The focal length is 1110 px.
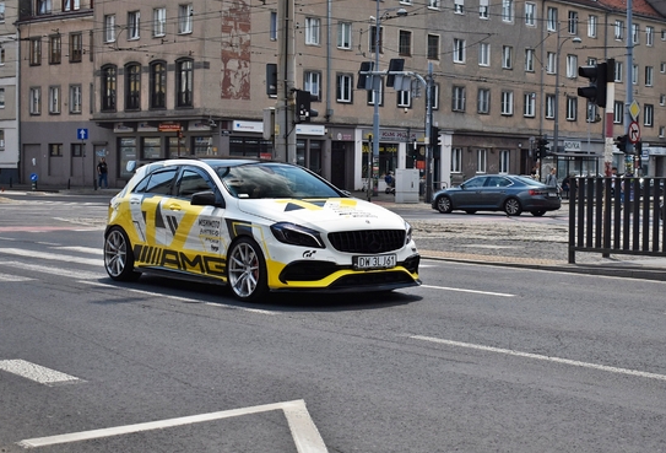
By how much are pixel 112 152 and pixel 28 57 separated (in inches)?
442

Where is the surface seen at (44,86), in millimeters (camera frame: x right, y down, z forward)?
(-17403, -8444, 67279)

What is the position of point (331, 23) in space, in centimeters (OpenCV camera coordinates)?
(-6, -1064, 5832)

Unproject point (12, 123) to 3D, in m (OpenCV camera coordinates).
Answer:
(-19.85, -6.39, 69.14)

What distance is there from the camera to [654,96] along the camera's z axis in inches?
3056

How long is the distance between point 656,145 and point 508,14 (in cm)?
1870

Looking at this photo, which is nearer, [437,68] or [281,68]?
[281,68]

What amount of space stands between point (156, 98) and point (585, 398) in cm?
5324

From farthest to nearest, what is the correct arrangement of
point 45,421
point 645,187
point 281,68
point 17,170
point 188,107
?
point 17,170, point 188,107, point 281,68, point 645,187, point 45,421

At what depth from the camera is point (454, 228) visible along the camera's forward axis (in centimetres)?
2648

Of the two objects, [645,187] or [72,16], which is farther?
[72,16]

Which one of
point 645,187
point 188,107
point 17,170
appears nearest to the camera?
point 645,187

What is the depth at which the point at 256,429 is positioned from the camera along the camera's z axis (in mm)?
5877

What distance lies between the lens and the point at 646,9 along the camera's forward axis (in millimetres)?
77899

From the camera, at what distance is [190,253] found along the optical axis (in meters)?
12.1

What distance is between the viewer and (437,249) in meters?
19.2

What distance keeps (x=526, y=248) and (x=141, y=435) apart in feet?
48.0

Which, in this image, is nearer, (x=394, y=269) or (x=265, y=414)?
(x=265, y=414)

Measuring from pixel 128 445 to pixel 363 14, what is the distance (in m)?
55.6

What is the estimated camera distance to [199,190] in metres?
12.3

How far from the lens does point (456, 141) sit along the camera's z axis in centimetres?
6518

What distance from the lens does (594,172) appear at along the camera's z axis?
74.5 m

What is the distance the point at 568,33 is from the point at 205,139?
2669cm
